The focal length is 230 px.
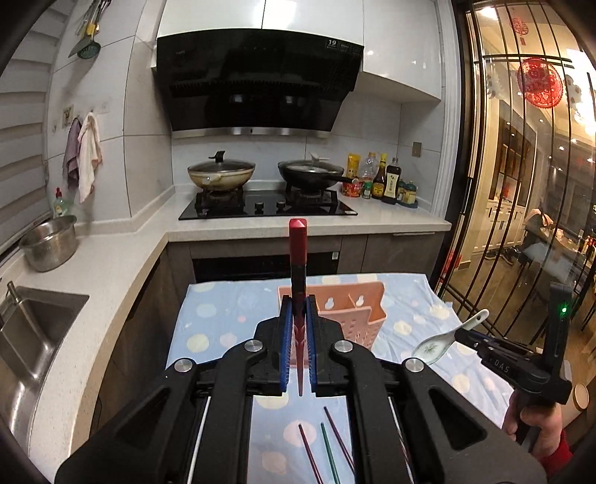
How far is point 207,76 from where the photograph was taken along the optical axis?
717mm

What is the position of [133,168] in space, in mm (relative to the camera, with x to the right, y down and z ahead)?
(-613, -273, 656)

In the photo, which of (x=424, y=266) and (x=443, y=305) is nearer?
(x=443, y=305)

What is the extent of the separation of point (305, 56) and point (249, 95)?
34.7 centimetres

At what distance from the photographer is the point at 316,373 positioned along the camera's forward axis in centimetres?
6.5

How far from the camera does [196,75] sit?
2.284 feet

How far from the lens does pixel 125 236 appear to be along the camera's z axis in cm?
65.2

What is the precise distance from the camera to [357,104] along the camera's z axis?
1.220 meters

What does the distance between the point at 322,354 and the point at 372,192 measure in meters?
1.336

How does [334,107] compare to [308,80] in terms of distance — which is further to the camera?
[334,107]

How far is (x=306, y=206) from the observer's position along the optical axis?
104.1 cm

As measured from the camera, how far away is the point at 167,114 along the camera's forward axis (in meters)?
0.929

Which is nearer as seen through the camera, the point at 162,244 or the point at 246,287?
the point at 246,287

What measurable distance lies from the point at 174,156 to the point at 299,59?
853 millimetres

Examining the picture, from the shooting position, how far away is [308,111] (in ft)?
3.501

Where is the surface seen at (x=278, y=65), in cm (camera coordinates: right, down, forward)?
(-8.2, -73.4, 74.4)

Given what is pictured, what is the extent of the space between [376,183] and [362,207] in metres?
0.259

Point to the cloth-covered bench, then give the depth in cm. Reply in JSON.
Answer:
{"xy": [224, 317], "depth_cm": 46.8}

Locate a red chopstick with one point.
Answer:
(298, 257)
